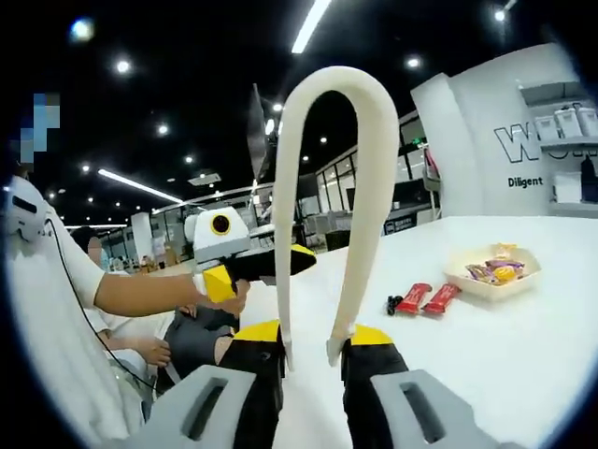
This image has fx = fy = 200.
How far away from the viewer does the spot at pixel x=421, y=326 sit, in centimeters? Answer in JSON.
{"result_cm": 20.8}
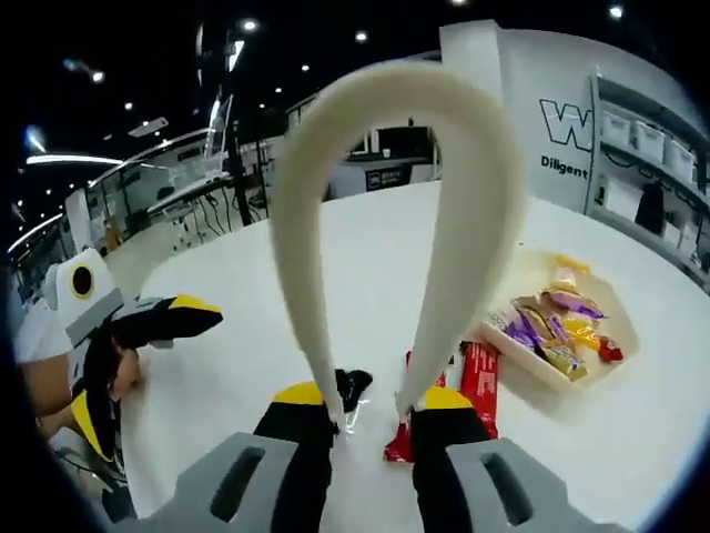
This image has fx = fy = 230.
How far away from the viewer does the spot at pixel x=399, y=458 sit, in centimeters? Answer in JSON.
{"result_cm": 10.3}
